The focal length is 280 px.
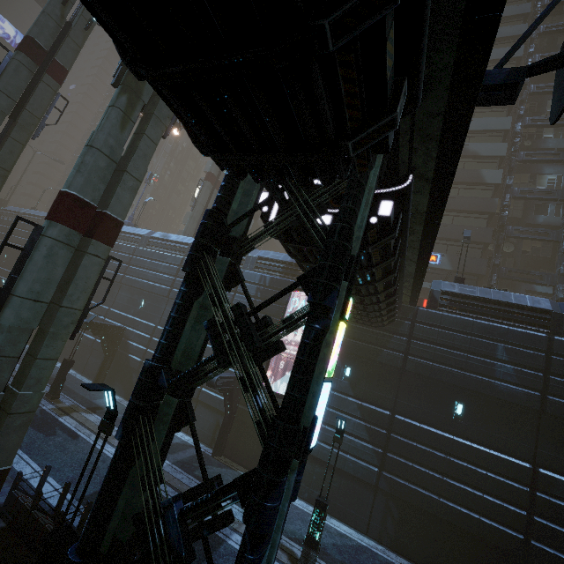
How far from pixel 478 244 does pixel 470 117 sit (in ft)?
82.0

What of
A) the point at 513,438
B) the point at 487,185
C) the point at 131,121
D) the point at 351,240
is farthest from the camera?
the point at 487,185

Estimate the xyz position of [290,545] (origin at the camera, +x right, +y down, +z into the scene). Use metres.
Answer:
(0.35, 10.87, 11.66)

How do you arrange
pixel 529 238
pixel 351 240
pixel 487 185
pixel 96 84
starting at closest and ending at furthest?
1. pixel 351 240
2. pixel 529 238
3. pixel 487 185
4. pixel 96 84

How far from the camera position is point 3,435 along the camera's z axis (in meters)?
8.91

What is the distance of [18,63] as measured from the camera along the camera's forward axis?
15.2 metres

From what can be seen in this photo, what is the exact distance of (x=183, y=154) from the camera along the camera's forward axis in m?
59.7

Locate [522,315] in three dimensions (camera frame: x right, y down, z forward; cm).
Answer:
(1265, 174, 1486)

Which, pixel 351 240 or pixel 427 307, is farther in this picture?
pixel 427 307

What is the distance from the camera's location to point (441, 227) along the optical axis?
26.4 metres

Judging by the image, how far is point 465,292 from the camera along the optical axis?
16.1 metres

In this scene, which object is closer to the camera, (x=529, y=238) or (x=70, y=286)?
(x=70, y=286)

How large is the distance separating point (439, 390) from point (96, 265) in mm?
16903

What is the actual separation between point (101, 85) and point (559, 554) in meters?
108

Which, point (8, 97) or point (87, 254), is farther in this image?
point (8, 97)

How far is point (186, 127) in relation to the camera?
14.1ft

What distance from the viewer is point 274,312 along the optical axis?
19.2m

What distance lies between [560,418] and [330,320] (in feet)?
50.5

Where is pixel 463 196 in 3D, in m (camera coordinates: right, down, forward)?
(17.10, -7.99, 26.50)

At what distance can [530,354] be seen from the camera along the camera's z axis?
44.9ft

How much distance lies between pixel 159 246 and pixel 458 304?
23744mm

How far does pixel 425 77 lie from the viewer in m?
4.11

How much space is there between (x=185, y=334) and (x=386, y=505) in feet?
49.7
